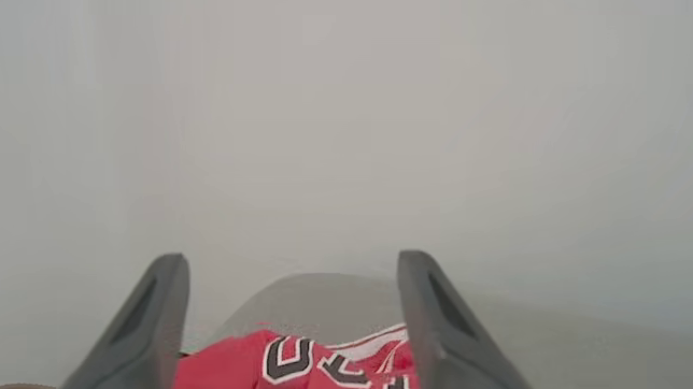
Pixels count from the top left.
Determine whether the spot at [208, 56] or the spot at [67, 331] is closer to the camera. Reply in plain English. Measured from the camera, the closer of the spot at [208, 56] and the spot at [67, 331] is the spot at [208, 56].
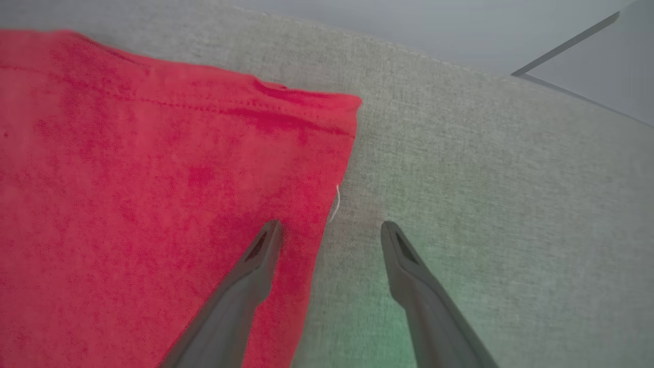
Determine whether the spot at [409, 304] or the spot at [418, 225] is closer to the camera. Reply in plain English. Measured from the camera, the closer of the spot at [409, 304] and the spot at [418, 225] is the spot at [409, 304].
